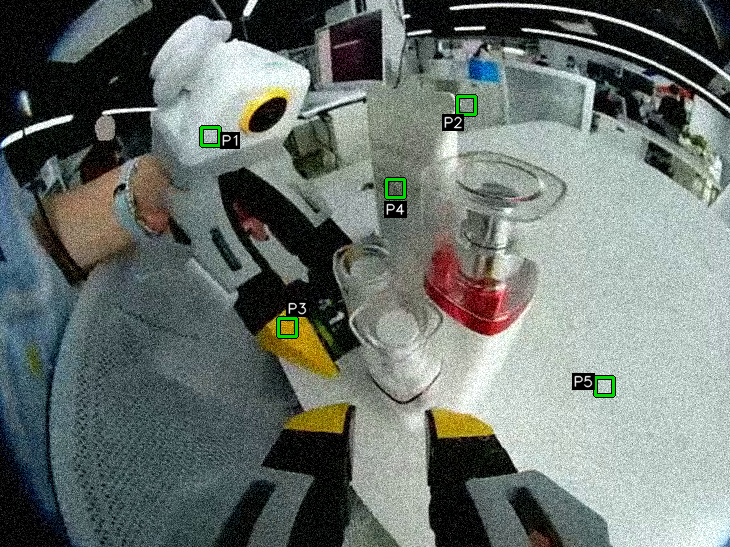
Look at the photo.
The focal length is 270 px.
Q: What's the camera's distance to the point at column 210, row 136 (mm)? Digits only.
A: 92
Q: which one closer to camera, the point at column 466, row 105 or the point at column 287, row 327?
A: point at column 287, row 327
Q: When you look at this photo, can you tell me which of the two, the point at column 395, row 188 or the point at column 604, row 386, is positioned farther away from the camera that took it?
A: point at column 604, row 386
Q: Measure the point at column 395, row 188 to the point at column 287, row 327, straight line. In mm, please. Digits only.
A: 83
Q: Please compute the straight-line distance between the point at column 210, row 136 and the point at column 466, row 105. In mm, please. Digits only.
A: 3140
